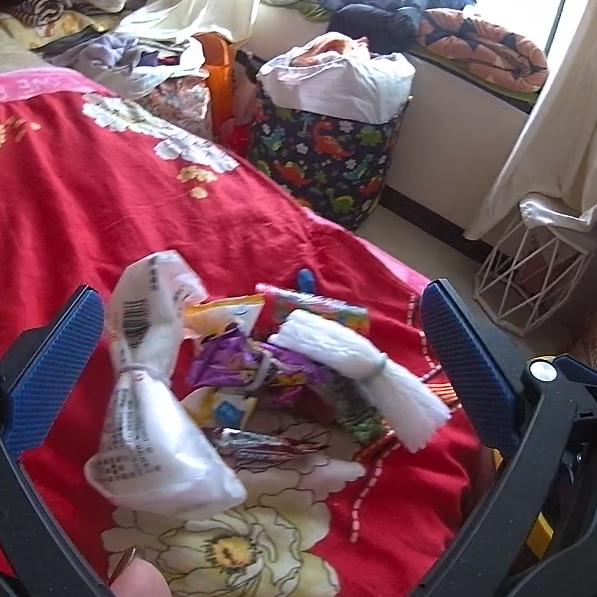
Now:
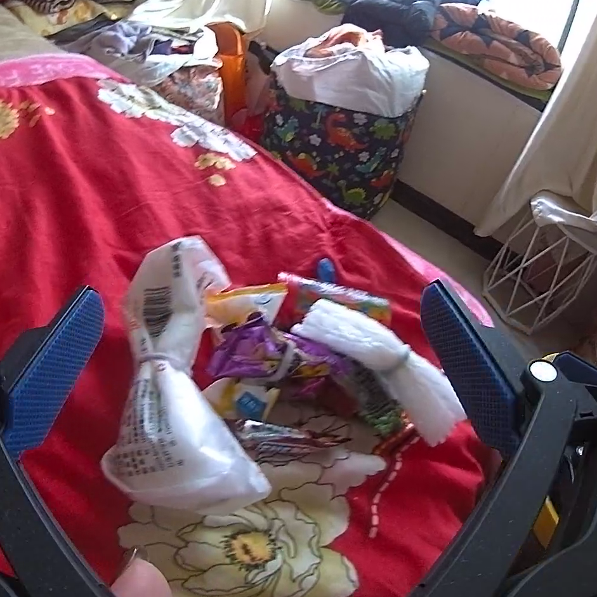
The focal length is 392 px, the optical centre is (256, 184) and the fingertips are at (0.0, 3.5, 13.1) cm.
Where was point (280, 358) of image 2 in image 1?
[257, 367]
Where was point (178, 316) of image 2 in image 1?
[156, 328]
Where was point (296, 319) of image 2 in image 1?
[273, 329]
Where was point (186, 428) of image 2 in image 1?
[163, 436]
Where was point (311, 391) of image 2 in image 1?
[288, 399]
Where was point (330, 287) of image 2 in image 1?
[308, 297]
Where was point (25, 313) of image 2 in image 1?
[11, 326]
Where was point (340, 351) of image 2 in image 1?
[317, 360]
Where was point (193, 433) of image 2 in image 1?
[169, 441]
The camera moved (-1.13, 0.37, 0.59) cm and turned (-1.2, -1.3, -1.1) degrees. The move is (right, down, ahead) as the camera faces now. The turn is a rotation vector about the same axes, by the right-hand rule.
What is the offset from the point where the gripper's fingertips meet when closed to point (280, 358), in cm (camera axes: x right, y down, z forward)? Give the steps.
Match in image 1: (257, 367)
Lens distortion: too large to triangulate
Depth by eye ≈ 21.5 cm
Right of the camera ≈ 1.4 cm
Down from the camera ≈ 10.3 cm
From the fingertips = (right, down, depth) - fingertips = (1.4, 10.3, 21.5) - (0.0, 3.5, 13.1) = (1.4, 6.8, 8.4) cm
Would closing now pinch that exact spot? no
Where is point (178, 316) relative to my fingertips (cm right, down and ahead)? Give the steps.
Match in image 1: (156, 328)
Lens distortion: too large to triangulate
Depth by eye ≈ 21.1 cm
Right of the camera ≈ -4.5 cm
Down from the camera ≈ 7.6 cm
From the fingertips = (right, down, depth) - fingertips = (-4.5, 7.6, 21.1) - (0.0, 3.5, 13.1) = (-4.5, 4.1, 8.0) cm
Would closing now pinch that exact spot? no
